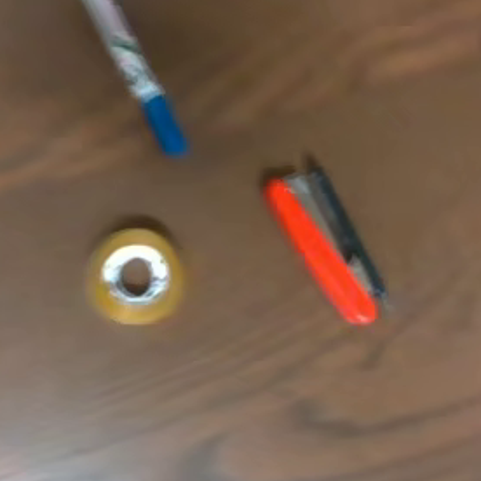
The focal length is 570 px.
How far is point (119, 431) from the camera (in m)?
0.33
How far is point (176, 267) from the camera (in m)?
0.34
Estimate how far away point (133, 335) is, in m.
0.34
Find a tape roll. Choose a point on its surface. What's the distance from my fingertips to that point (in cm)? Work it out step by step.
Where the fingertips would meet: pixel (187, 433), depth ≈ 9.5 cm
Tape roll: pixel (126, 305), depth ≈ 33.3 cm
Ahead = object depth − fingertip depth = 33.3 − 9.5 = 23.8 cm
Right of the fingertips ≈ -3.6 cm
Down from the fingertips ≈ 1.2 cm
Total distance = √(ahead² + right² + down²) = √(23.8² + (-3.6)² + 1.2²) = 24.1 cm
